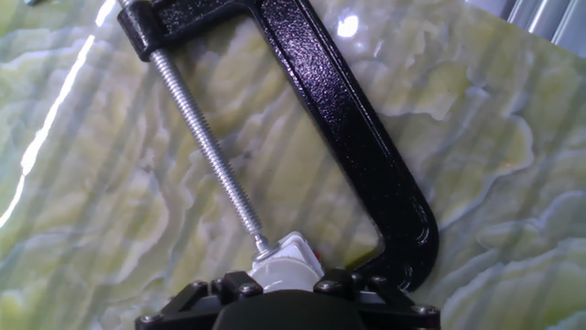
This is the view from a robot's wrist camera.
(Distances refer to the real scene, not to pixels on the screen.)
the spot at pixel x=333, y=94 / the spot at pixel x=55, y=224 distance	25 centimetres
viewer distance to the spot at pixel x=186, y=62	33 centimetres
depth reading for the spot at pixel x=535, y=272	33 centimetres
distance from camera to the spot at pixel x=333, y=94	32 centimetres
